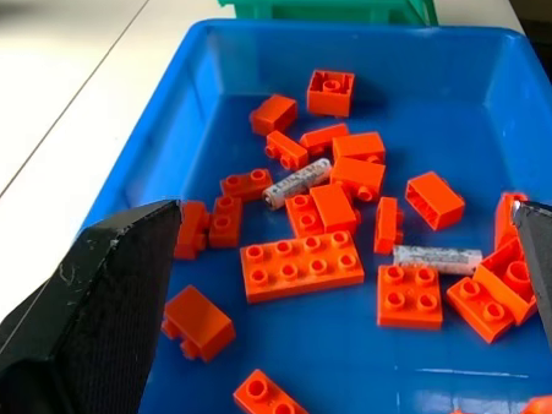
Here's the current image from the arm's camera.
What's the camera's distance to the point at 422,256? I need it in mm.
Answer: Around 243 mm.
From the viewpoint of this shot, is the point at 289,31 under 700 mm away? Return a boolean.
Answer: True
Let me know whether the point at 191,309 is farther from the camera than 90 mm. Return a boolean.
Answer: True
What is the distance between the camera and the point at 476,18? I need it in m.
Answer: Around 0.461 m.
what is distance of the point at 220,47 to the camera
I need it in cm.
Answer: Around 34.9 cm.
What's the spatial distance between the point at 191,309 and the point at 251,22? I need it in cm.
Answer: Around 21.1 cm.
